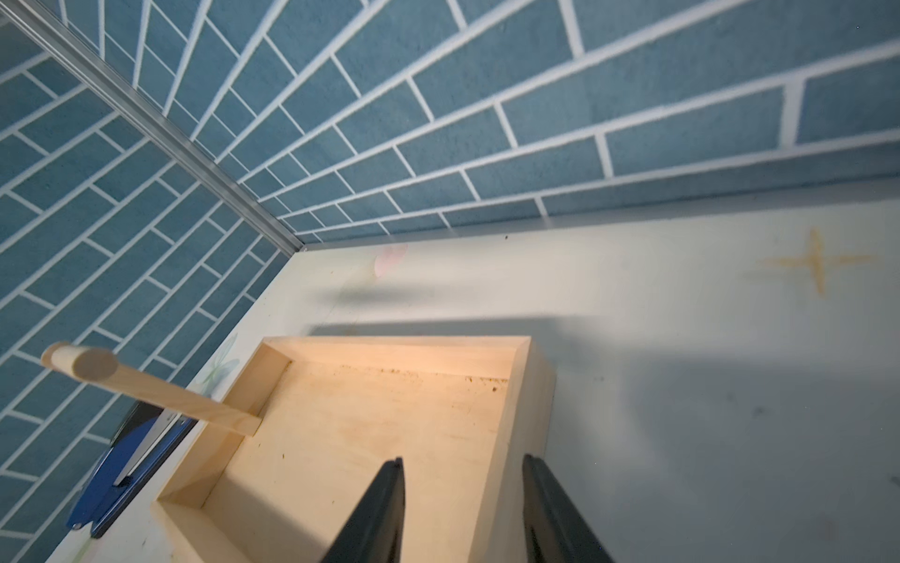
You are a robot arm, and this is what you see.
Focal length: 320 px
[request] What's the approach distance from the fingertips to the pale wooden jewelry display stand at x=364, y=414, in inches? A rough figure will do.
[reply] approx. 5 in
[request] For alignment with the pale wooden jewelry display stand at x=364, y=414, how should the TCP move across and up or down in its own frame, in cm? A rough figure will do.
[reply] left: 7 cm, then down: 10 cm
